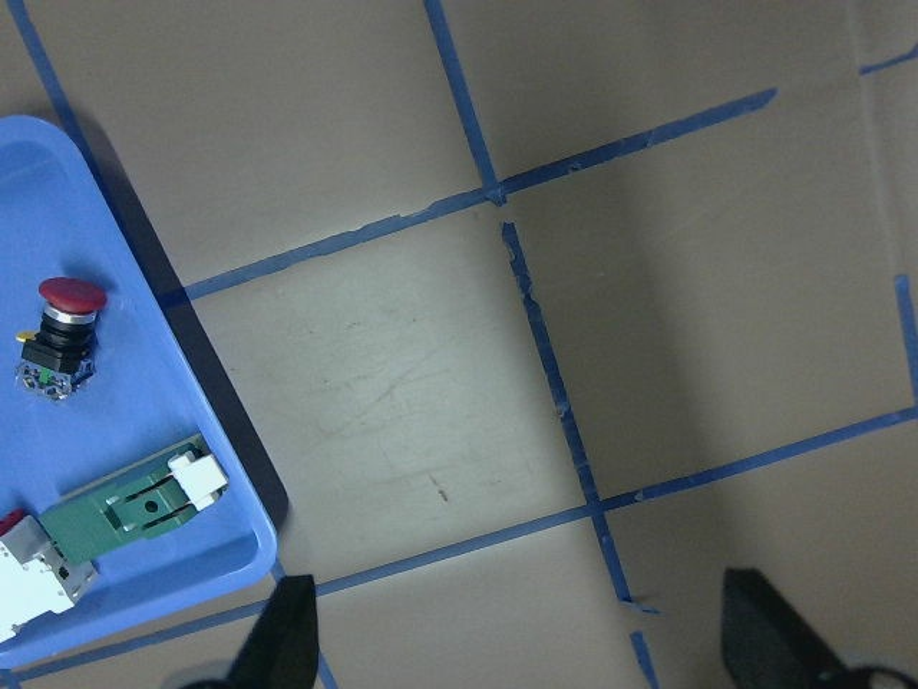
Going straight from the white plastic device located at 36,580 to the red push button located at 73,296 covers 211 millimeters.
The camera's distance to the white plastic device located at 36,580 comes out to 466 millimeters.
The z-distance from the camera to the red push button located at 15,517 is 474 millimeters.
